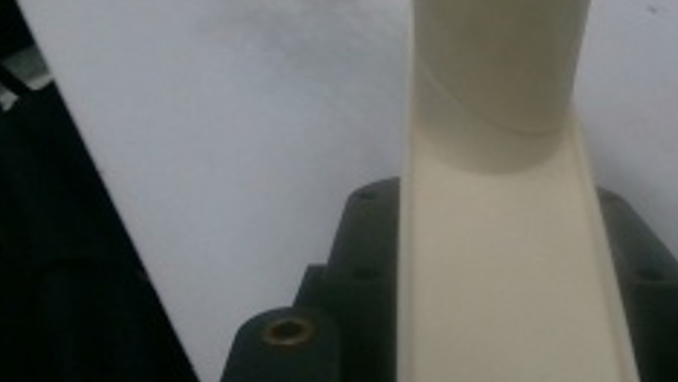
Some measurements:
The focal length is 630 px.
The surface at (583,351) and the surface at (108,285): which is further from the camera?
surface at (108,285)
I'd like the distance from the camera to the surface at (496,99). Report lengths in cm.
9.0
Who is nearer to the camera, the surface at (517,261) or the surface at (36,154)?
surface at (517,261)
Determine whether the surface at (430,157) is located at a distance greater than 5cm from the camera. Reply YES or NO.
YES.
